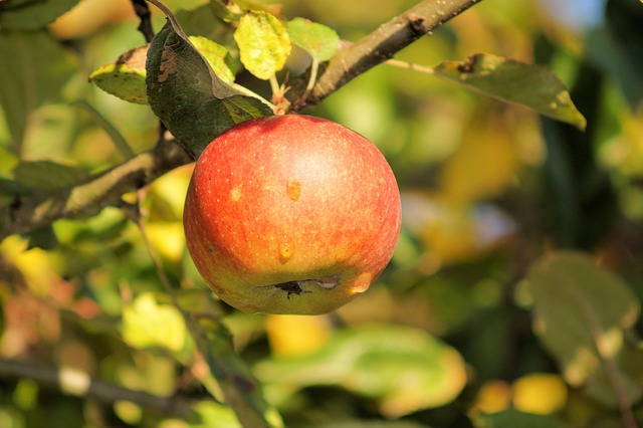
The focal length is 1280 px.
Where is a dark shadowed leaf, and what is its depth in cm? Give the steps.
Pixel: (513, 85)
Edges: (441, 63), (584, 118)
Apparent size = √((584 − 441)² + (118 − 63)²) = 153 px
Physical size ≈ 5.2 cm
Distance = focal length × physical size / apparent size = 1280 × 5.2 / 153 = 43.5 cm
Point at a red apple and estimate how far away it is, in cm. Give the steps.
Pixel: (290, 215)
Edges: (184, 223), (399, 205)
Apparent size = √((399 − 184)² + (223 − 205)²) = 216 px
Physical size ≈ 6.4 cm
Distance = focal length × physical size / apparent size = 1280 × 6.4 / 216 = 37.9 cm
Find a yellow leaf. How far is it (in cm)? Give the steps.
Pixel: (153, 325)
Edges: (123, 312), (187, 338)
Apparent size = √((187 − 123)² + (338 − 312)²) = 69 px
Physical size ≈ 2.9 cm
Distance = focal length × physical size / apparent size = 1280 × 2.9 / 69 = 53.8 cm
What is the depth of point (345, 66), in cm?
40.7
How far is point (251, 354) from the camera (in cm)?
70.6
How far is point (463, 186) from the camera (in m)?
0.783
